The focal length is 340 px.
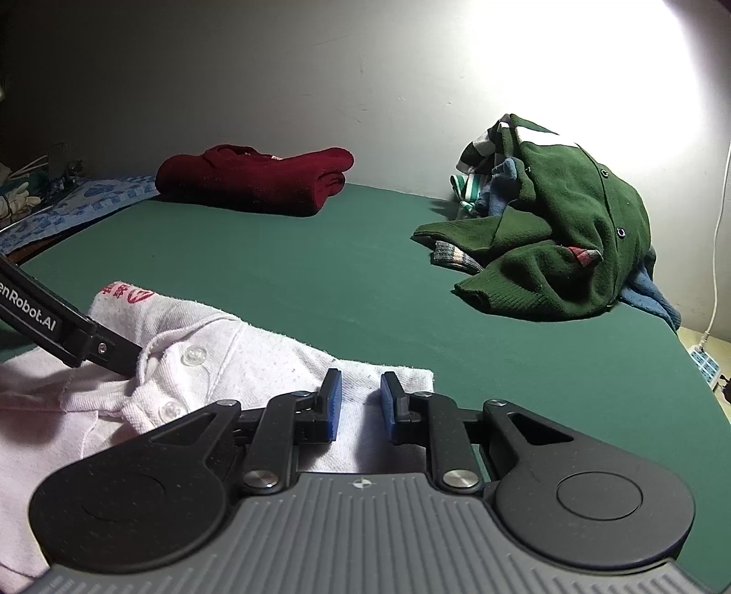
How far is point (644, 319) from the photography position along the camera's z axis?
30.3 centimetres

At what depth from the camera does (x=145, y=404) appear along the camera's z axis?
10.1 cm

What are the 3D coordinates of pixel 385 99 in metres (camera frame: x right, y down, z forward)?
(0.039, -0.353, 0.534)

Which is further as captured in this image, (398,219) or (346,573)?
(398,219)

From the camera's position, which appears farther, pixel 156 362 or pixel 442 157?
pixel 442 157

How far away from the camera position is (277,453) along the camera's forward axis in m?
0.065

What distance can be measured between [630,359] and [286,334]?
29.7cm

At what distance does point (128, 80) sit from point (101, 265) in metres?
0.690

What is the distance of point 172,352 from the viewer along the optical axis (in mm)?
121

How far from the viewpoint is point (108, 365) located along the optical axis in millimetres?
121

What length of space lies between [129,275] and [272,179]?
231 millimetres

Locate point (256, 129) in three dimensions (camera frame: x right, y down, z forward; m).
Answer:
(-0.215, -0.338, 0.605)

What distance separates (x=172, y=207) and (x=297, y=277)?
283 millimetres

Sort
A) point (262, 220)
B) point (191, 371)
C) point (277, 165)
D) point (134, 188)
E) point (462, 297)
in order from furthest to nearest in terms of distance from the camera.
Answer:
1. point (134, 188)
2. point (277, 165)
3. point (262, 220)
4. point (462, 297)
5. point (191, 371)

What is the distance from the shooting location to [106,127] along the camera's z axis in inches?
25.74

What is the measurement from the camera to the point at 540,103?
47.1cm

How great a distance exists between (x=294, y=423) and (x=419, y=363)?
0.475 ft

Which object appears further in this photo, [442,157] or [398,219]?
[442,157]

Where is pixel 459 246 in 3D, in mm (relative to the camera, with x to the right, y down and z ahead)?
(103, -56, 355)

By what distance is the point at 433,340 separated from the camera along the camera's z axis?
24.0 cm

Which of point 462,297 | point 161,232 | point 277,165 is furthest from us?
point 277,165

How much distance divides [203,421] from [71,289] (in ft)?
0.928

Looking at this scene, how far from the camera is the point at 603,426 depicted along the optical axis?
0.569ft
